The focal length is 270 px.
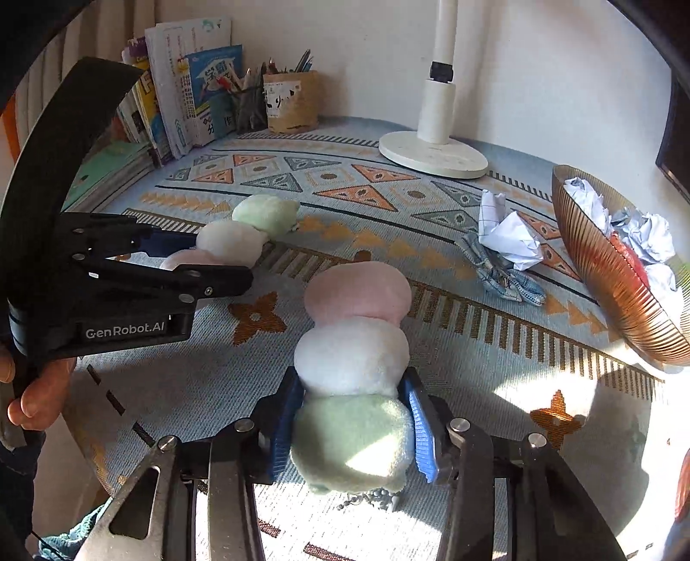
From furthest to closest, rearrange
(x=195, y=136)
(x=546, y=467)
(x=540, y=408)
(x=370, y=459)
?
(x=195, y=136)
(x=540, y=408)
(x=370, y=459)
(x=546, y=467)

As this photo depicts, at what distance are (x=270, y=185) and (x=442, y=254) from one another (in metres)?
0.205

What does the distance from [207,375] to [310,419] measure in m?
0.085

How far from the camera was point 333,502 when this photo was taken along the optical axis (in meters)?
0.092

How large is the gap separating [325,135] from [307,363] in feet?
1.387

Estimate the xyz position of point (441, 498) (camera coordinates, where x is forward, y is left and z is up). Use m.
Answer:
(0.090, -0.047, -0.104)

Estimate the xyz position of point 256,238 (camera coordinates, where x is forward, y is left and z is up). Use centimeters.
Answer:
(18.6, 6.4, 3.2)

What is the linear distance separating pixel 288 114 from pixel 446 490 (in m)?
0.535

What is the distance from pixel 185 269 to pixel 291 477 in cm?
12.1

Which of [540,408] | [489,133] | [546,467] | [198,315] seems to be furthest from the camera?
[489,133]

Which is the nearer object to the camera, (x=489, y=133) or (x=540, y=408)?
(x=540, y=408)

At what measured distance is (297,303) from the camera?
0.173m

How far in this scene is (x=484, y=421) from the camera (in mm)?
116

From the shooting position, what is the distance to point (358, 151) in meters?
0.358

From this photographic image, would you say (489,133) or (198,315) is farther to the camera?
(489,133)

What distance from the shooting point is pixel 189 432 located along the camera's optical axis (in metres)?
0.113

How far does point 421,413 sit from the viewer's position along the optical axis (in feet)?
0.271

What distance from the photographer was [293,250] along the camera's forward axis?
20.8 cm

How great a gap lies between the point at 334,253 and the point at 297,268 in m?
0.032

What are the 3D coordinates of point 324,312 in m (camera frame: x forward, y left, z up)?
(0.125, 0.009, -0.015)

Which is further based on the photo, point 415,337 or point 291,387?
point 415,337

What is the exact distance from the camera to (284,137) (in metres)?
0.423

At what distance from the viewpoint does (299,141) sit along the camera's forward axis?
0.400 metres
